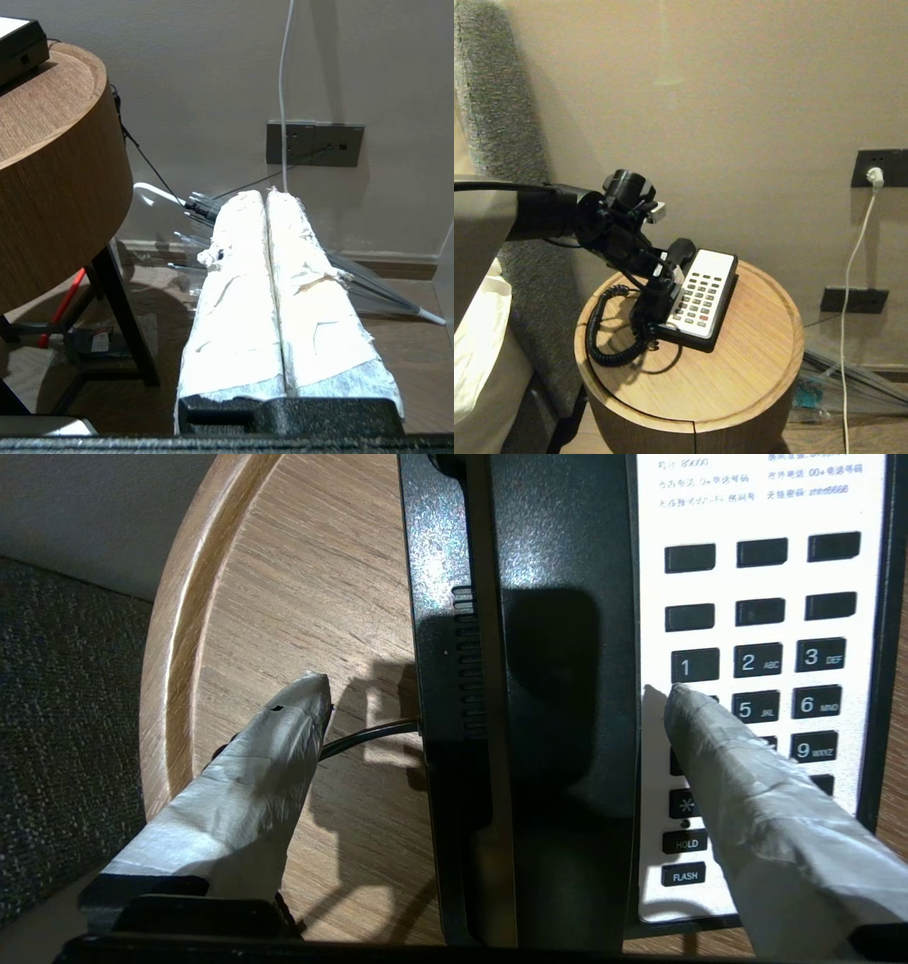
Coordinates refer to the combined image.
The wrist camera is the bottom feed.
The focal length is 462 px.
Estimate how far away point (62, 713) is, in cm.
35.3
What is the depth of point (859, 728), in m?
0.153
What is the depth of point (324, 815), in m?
0.189
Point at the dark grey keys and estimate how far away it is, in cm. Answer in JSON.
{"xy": [766, 667], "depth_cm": 15.0}
